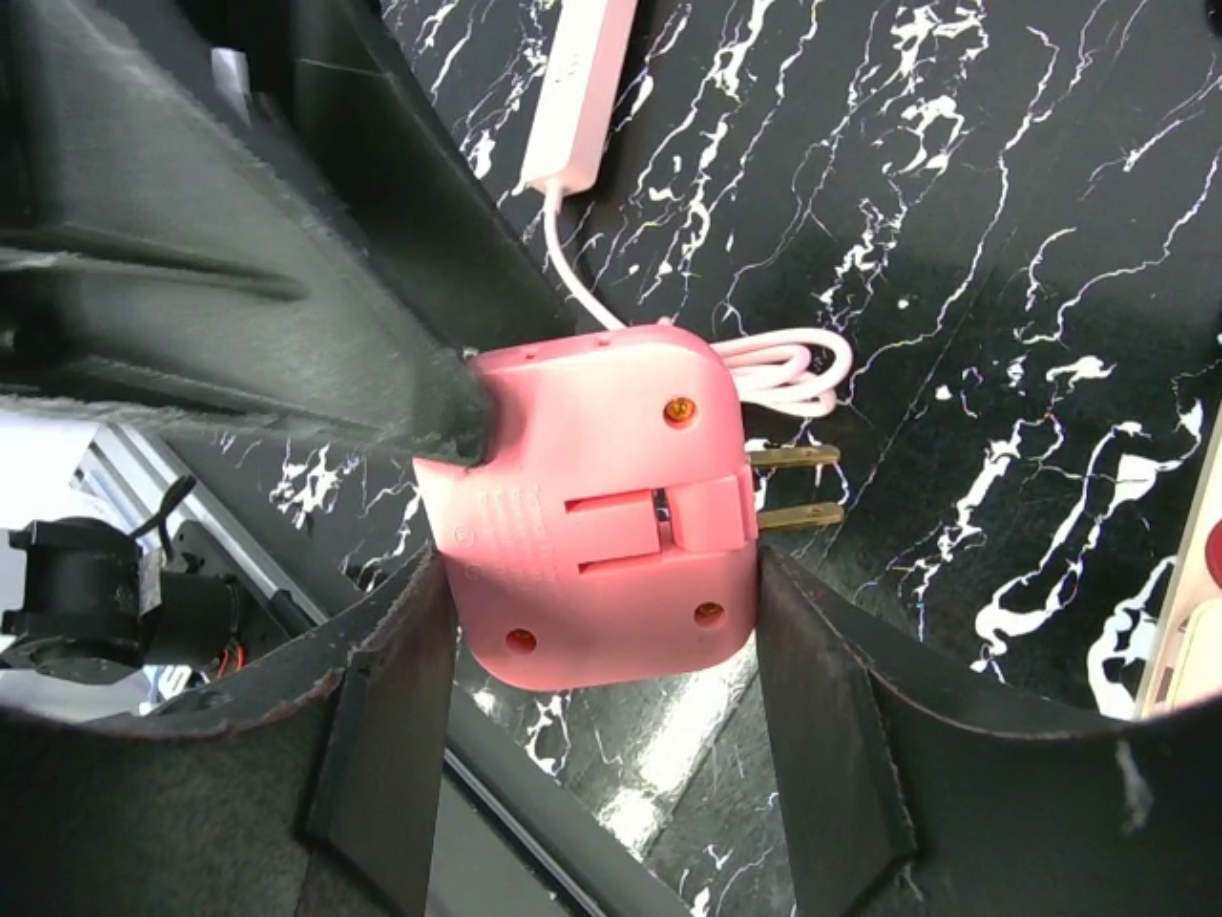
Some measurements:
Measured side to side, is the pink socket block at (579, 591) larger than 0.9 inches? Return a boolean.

True

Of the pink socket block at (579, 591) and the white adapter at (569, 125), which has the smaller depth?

Going with the pink socket block.

